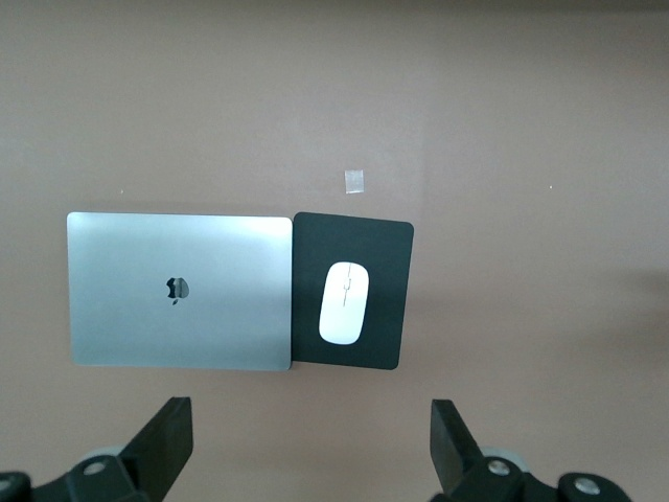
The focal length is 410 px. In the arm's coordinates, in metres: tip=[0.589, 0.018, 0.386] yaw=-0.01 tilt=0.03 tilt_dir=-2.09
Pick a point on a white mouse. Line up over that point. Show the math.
White mouse: at (347, 282)
Where the gripper would land: (334, 268)
Error right in the image ≈ 0.016 m
Error up in the image ≈ -0.018 m
Image right, in the arm's axes = (cos(yaw), sin(yaw)) = (cos(-0.01), sin(-0.01)) = (1.000, -0.010)
Image up, in the arm's axes = (-sin(yaw), cos(yaw)) = (0.010, 1.000)
Move = error right × image right + error up × image up = 0.016 × (1.000, -0.010) + (-0.018) × (0.010, 1.000) = (0.016, -0.018) m
Goal = tip + move = (0.589, 0.018) + (0.016, -0.018) = (0.605, 0.000) m
Length of the move = √(0.016² + (-0.018)²) = 0.024 m
Lined up already (within 0.02 m)? 0.024 ≥ 0.02, so no
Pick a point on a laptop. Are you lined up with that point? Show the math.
Laptop: at (172, 290)
Where the gripper would land: (334, 268)
Error right in the image ≈ -0.217 m
Error up in the image ≈ -0.024 m
Image right, in the arm's axes = (cos(yaw), sin(yaw)) = (cos(-0.01), sin(-0.01)) = (1.000, -0.010)
Image up, in the arm's axes = (-sin(yaw), cos(yaw)) = (0.010, 1.000)
Move = error right × image right + error up × image up = -0.217 × (1.000, -0.010) + (-0.024) × (0.010, 1.000) = (-0.217, -0.022) m
Goal = tip + move = (0.589, 0.018) + (-0.217, -0.022) = (0.372, -0.004) m
Length of the move = √((-0.217)² + (-0.022)²) = 0.218 m
Lined up (within 0.02 m)? 0.218 ≥ 0.02, so no
